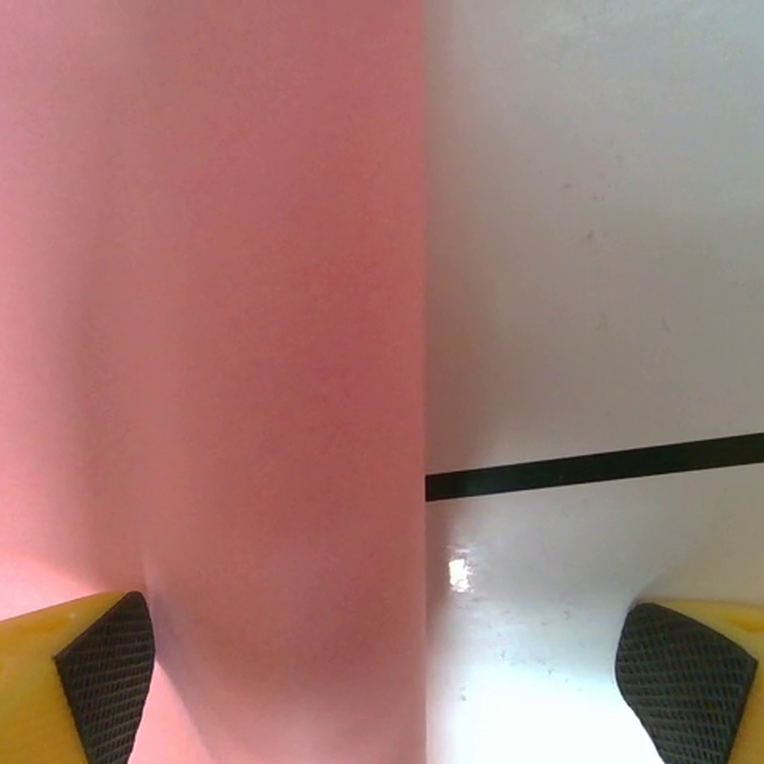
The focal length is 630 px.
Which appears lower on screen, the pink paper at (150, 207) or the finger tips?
the finger tips
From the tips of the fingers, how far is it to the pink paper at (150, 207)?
67 mm
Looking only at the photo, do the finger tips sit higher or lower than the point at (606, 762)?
higher
